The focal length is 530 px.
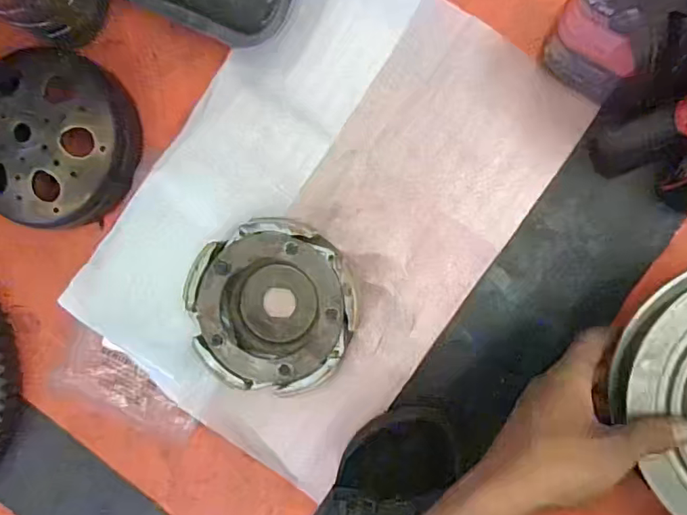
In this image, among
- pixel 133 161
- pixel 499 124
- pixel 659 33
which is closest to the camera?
pixel 659 33

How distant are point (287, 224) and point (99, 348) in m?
0.212

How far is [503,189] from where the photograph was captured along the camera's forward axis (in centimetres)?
42.0

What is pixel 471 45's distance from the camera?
417 mm

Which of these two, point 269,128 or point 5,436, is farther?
point 5,436

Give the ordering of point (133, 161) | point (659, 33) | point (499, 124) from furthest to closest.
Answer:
point (133, 161), point (499, 124), point (659, 33)

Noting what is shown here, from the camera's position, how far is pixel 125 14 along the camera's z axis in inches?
17.86

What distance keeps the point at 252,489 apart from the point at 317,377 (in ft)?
0.450

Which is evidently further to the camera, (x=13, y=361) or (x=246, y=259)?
(x=13, y=361)

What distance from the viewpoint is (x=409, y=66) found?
431 millimetres

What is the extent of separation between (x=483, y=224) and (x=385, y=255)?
83 mm

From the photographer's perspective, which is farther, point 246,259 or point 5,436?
point 5,436

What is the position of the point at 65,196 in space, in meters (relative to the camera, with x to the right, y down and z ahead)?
(-0.242, -0.053, 0.449)

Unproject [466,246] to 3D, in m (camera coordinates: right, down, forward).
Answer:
(0.100, -0.009, 0.430)

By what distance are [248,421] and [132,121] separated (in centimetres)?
28.5

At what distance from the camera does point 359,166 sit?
0.444 m

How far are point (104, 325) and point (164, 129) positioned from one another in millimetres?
186

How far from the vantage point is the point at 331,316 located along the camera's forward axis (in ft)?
1.368

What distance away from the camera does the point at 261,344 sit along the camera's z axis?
443mm

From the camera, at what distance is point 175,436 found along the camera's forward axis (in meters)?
0.478

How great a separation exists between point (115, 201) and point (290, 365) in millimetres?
217

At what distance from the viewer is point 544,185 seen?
415 mm

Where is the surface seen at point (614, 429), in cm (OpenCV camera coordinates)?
(15.0, 9.6, 30.0)
